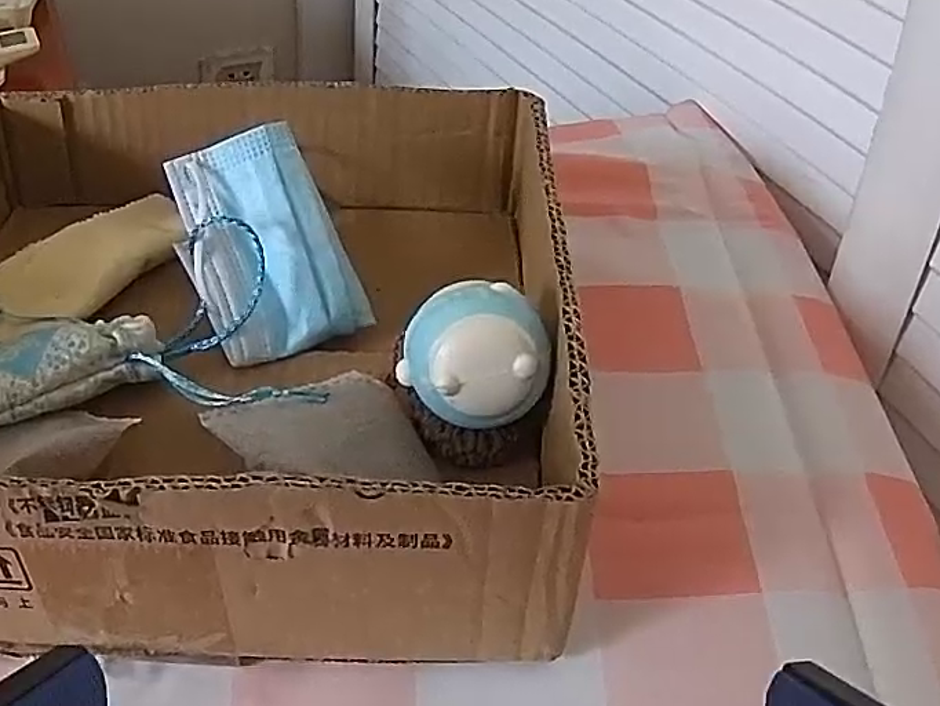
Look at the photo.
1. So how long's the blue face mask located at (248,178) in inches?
about 3.3in
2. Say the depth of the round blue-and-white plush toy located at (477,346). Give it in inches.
about 12.1in
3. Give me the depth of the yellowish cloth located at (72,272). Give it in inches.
about 15.4in
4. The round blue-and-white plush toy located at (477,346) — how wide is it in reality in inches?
about 1.8in
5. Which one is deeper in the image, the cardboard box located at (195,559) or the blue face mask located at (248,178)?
the blue face mask
